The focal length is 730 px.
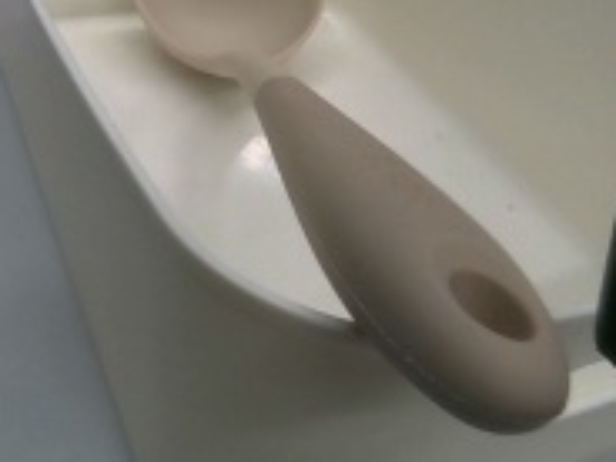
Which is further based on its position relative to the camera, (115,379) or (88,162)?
(115,379)

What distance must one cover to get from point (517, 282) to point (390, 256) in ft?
0.050

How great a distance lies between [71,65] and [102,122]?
0.018m

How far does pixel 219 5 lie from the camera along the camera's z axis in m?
0.321

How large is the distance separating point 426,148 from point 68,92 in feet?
0.645

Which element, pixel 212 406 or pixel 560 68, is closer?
pixel 212 406

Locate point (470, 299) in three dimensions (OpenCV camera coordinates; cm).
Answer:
(1.9, 0.8, 9.2)

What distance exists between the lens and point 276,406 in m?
0.122

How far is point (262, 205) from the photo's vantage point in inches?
10.32

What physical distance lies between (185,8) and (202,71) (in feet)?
0.099

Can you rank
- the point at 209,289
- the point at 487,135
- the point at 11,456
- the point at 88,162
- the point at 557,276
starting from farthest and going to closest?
1. the point at 487,135
2. the point at 557,276
3. the point at 11,456
4. the point at 88,162
5. the point at 209,289

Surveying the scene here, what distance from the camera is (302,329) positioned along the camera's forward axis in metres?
0.107

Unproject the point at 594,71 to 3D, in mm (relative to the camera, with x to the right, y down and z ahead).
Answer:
(100, -57, 273)

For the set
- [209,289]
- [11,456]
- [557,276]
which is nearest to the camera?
[209,289]

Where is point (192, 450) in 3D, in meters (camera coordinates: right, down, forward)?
(-0.023, 0.043, 0.145)

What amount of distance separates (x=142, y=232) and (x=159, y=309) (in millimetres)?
15

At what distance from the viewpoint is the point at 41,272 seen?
21.5 centimetres

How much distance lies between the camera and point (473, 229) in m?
0.105

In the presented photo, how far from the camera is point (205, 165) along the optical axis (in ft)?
0.888

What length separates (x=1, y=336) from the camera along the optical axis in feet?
0.640

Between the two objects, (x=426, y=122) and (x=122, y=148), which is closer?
(x=122, y=148)

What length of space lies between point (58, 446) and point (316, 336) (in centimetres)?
10.3

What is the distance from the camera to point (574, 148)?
0.284 meters
